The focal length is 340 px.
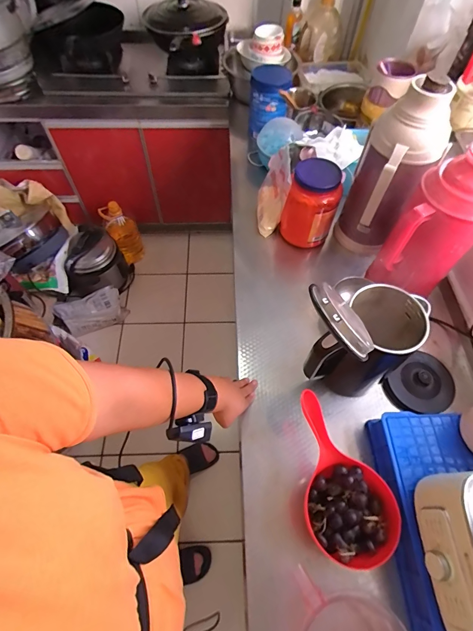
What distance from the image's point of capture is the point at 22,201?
1.499 metres

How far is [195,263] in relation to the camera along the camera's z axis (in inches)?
69.85

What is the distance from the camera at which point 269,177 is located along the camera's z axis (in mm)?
893

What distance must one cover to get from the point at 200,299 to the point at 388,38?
1.329 metres

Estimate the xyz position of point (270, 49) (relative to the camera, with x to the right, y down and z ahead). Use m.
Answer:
(0.116, -0.901, 1.141)

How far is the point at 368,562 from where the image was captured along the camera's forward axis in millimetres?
510

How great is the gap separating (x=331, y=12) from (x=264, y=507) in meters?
1.494

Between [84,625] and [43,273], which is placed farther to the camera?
[43,273]

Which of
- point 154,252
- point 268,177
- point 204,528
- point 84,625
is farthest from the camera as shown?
point 154,252

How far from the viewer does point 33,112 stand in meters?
1.256

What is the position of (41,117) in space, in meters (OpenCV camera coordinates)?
(-0.743, -0.755, 1.284)

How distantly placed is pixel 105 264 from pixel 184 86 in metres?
0.801

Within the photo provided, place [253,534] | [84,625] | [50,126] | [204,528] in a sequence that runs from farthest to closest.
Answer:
[50,126], [204,528], [253,534], [84,625]

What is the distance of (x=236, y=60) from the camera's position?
4.016 feet

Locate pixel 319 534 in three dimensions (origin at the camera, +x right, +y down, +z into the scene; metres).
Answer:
(0.134, 0.353, 0.543)

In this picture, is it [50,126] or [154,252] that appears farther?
[154,252]

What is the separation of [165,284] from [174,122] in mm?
767

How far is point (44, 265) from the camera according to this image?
146.4 cm

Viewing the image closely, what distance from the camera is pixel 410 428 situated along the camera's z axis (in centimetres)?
60.8

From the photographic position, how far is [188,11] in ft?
4.061

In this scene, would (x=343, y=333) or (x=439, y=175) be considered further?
(x=439, y=175)

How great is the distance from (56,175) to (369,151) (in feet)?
4.445

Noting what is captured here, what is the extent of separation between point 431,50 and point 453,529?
1.186m
